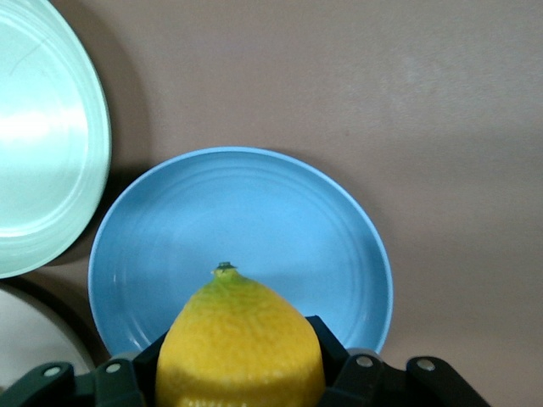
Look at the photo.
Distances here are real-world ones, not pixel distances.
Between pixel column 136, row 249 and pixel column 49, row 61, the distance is 0.133 m.
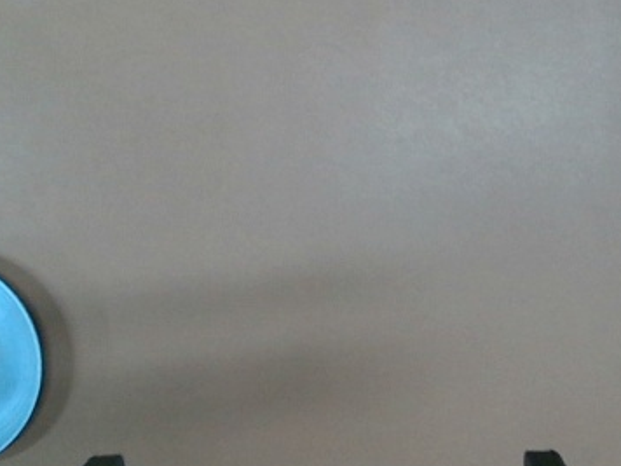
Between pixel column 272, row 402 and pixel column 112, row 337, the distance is 0.158 m.
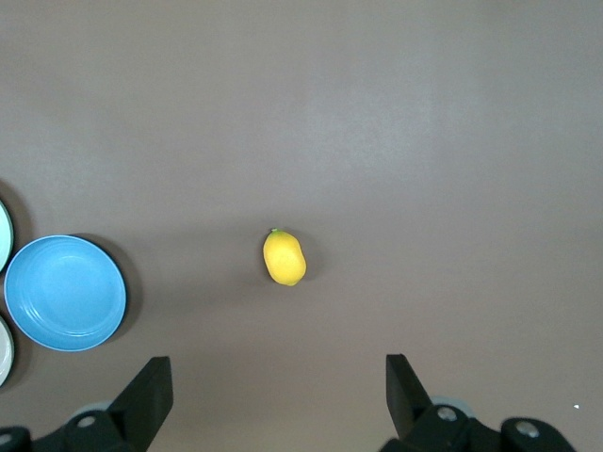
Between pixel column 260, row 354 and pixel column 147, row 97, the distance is 0.465 m.
